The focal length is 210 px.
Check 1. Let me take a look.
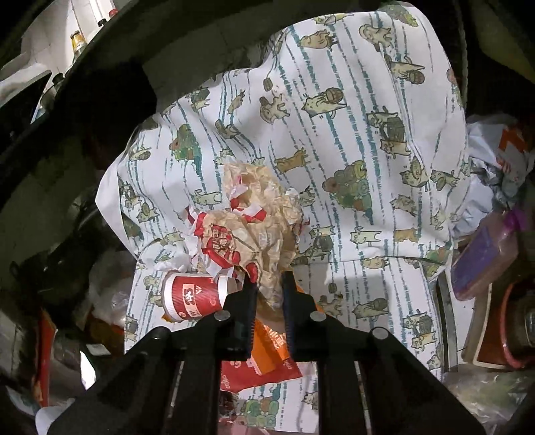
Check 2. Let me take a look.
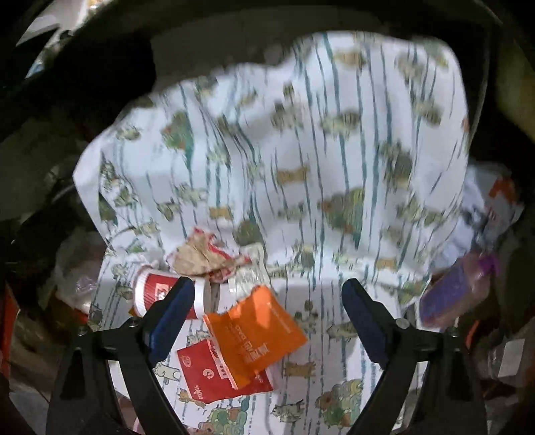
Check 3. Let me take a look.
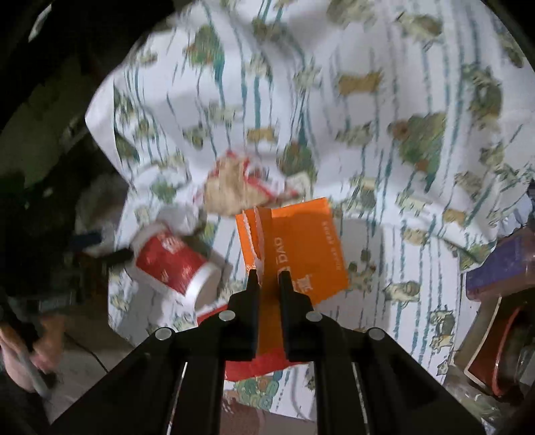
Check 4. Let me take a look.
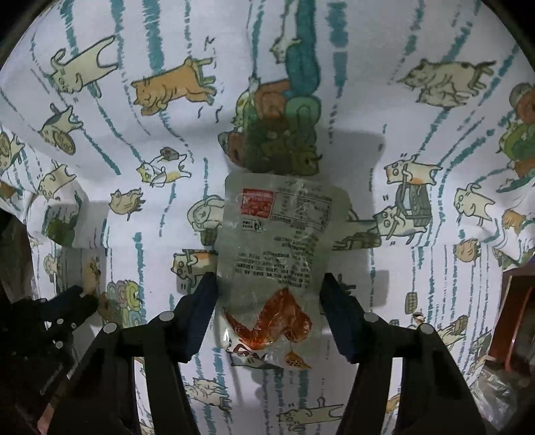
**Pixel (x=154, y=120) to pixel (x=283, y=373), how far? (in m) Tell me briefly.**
Close to 0.176 m.

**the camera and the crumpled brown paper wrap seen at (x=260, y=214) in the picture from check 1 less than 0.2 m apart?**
Yes

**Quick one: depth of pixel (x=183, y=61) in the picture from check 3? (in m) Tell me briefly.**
It's 0.206 m away.

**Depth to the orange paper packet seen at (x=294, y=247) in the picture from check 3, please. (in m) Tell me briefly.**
0.151 m, roughly.

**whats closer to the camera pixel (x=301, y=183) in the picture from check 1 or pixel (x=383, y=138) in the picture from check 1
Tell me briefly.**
It's pixel (x=383, y=138) in the picture from check 1.

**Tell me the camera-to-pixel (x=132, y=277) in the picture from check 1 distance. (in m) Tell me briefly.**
0.490 m or so.

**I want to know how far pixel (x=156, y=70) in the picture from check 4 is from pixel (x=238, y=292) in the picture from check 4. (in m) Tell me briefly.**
0.127 m

